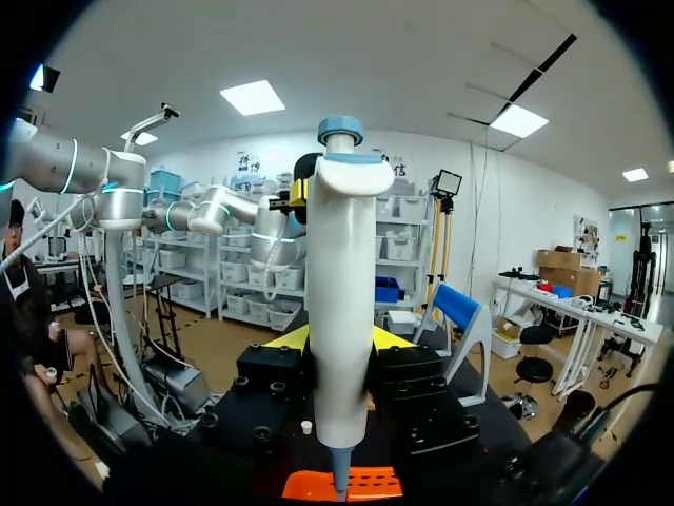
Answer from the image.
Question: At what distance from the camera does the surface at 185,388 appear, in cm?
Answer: approx. 77 centimeters

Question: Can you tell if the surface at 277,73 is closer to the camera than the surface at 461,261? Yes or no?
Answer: yes

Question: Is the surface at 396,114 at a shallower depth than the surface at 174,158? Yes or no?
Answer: yes

